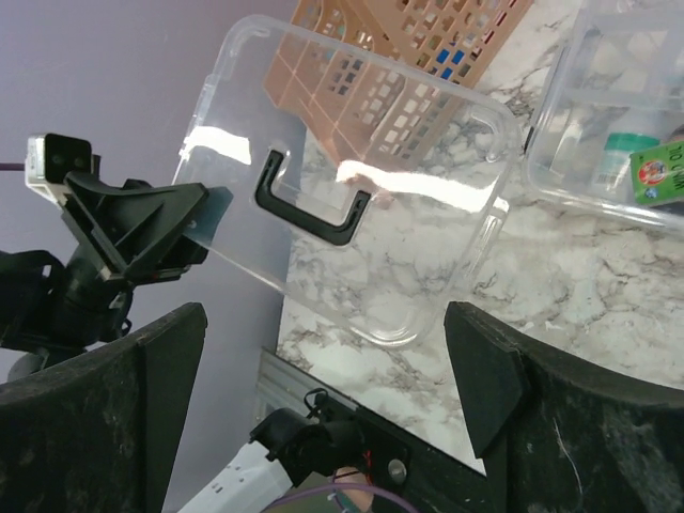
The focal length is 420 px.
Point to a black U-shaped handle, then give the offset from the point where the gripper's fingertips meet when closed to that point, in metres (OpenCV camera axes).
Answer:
(304,219), offset (-0.020, -0.044, 0.132)

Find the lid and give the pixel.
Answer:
(428, 241)

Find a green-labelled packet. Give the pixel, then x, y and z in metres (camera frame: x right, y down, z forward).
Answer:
(654, 171), at (0.186, -0.052, 0.249)

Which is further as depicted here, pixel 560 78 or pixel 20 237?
pixel 20 237

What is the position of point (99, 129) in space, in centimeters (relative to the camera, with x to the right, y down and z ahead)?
(-34.9, -18.4, 59.6)

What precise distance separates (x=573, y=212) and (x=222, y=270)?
1.830 feet

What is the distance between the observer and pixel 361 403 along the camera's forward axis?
0.603 metres

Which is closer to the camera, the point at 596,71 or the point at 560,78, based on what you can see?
the point at 560,78

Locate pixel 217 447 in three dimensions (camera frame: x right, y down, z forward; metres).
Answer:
(-0.239, 0.356, 0.789)

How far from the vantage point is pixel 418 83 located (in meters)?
0.249

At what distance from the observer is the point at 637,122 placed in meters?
0.332

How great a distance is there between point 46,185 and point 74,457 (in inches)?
12.96

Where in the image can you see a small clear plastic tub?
(599, 75)

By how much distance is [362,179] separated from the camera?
0.903 feet

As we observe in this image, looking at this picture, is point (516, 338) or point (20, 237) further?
point (20, 237)

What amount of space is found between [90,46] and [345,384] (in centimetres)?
60.0

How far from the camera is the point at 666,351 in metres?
0.339

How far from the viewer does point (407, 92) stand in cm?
25.5

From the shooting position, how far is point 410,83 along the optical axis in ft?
0.829

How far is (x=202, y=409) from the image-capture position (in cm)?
76.3

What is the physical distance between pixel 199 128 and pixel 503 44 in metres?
0.365
